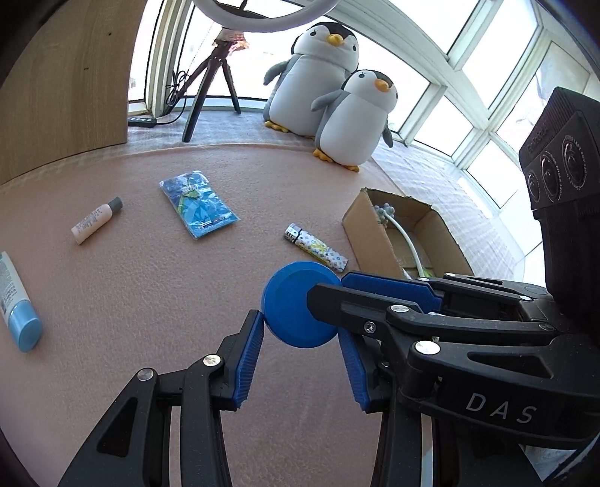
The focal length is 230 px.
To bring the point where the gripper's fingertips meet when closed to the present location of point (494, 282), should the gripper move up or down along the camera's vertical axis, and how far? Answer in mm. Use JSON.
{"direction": "up", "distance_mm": 18}

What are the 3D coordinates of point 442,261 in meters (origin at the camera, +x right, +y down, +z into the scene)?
(0.232, 0.010, 0.329)

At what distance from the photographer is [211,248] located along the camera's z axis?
0.227 metres

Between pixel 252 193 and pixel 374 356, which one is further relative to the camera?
pixel 252 193

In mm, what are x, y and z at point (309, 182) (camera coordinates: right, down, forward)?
(13, -117, 359)

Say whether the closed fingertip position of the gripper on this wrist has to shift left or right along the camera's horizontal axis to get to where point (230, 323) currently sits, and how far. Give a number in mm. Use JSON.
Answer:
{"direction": "left", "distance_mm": 62}

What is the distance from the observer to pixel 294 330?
117 mm

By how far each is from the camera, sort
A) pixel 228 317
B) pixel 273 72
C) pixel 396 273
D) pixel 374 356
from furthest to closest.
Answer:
pixel 273 72 → pixel 396 273 → pixel 228 317 → pixel 374 356

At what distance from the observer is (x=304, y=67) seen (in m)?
0.351

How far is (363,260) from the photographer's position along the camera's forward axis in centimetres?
27.9

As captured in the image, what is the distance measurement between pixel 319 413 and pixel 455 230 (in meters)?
0.559

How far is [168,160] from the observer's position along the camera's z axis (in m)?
0.280

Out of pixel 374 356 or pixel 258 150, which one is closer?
pixel 374 356

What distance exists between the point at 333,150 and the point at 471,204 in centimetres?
76.3

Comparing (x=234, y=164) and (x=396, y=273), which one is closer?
(x=396, y=273)

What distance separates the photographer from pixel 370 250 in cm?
26.4

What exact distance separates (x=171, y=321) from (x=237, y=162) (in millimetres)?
256

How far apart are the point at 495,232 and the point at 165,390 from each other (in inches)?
44.15

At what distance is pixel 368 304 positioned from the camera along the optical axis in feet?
0.299

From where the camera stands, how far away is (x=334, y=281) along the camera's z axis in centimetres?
12.9

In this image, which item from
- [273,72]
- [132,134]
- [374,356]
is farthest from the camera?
[273,72]

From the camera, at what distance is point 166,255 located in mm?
203

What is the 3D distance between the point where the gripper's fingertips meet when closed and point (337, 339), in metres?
0.106

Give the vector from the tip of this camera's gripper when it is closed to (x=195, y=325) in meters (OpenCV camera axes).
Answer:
(-0.090, 0.025, 0.047)

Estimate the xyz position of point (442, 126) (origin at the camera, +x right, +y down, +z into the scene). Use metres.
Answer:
(0.740, -0.675, 0.900)

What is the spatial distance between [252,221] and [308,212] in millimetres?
84

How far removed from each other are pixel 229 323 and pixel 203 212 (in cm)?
12.9
